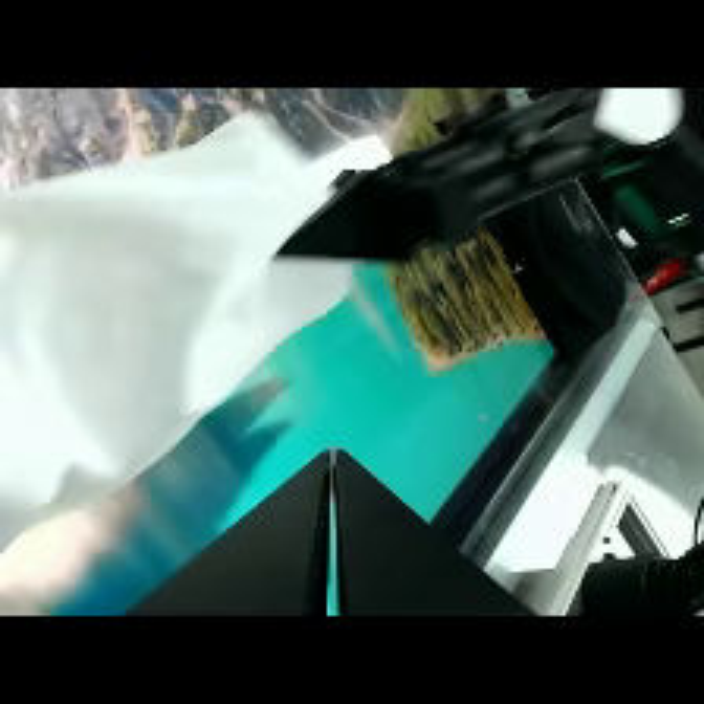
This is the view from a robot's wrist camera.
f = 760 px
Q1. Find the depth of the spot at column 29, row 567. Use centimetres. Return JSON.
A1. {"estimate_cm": 49.8}

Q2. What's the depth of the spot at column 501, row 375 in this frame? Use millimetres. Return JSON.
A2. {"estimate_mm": 896}

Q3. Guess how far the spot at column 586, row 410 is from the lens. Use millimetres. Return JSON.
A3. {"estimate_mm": 968}

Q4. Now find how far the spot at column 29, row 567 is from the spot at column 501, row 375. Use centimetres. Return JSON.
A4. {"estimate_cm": 57.8}

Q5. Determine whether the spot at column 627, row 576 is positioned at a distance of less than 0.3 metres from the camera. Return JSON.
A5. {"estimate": false}

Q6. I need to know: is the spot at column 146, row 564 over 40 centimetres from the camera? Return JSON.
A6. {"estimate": true}

